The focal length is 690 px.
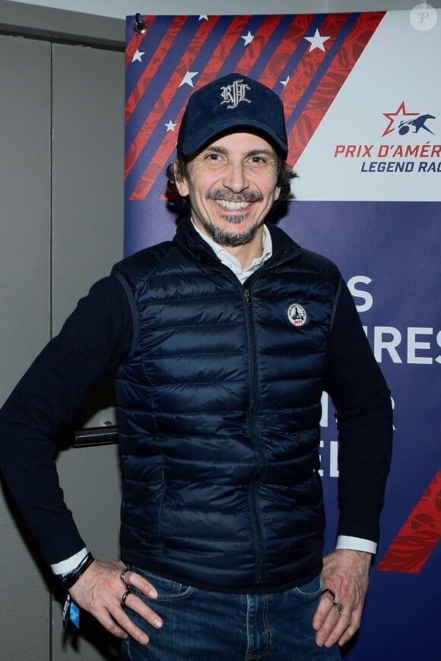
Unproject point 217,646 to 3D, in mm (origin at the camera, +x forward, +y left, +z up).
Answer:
(1343, 7, -613)

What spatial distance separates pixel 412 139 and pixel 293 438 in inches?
35.3

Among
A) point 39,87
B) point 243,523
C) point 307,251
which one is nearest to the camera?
point 243,523

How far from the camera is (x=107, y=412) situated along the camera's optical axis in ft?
7.18

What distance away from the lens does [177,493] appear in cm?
137

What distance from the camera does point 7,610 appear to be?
2.13m

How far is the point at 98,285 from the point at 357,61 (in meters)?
0.96

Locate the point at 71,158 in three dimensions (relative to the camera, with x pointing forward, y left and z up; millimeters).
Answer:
(2125, 456, 528)

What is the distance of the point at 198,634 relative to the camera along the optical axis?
1344mm

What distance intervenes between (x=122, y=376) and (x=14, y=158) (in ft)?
3.08

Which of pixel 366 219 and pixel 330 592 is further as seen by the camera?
pixel 366 219

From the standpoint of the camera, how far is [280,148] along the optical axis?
1.51 meters

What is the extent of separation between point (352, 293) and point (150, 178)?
624 millimetres

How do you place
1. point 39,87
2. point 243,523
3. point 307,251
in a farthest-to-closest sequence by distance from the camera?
point 39,87
point 307,251
point 243,523

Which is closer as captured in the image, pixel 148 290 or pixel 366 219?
pixel 148 290

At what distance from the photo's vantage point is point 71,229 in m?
2.14

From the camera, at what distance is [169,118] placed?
1.84 metres

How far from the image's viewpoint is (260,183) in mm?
1493

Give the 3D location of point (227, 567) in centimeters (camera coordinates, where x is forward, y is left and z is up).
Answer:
(133, -1, -46)

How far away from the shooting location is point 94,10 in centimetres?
212

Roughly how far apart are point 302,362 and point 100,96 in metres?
1.18

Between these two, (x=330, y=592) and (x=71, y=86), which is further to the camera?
(x=71, y=86)

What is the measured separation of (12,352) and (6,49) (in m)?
0.88
